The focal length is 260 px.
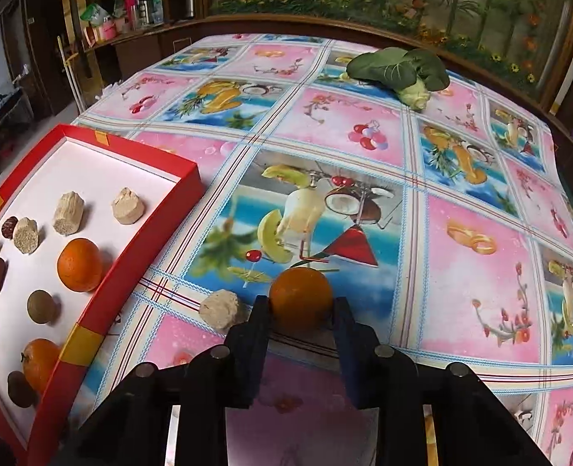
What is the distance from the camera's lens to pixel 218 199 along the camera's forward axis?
17.7cm

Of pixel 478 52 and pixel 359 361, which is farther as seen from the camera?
pixel 478 52

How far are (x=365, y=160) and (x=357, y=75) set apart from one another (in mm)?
195

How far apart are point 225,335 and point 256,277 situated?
0.038 metres

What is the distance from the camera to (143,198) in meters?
0.170

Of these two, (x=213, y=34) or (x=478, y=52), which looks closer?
(x=478, y=52)

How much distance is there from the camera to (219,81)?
302 mm

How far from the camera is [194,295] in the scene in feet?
0.449

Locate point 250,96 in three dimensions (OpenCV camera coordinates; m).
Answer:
(-0.045, -0.163, 0.273)

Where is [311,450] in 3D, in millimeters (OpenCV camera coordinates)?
(11, 105, 90)

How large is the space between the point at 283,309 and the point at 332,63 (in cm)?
38.9

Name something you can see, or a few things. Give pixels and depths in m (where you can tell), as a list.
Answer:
- pale chunk (220, 308): 0.120 m
- red tray (84, 342)

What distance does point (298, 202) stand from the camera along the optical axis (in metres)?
0.177

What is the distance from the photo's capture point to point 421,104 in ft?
0.861

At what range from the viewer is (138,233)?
12.5 cm

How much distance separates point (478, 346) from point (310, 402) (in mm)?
112

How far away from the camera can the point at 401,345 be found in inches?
4.78

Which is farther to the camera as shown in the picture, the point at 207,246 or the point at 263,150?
the point at 263,150
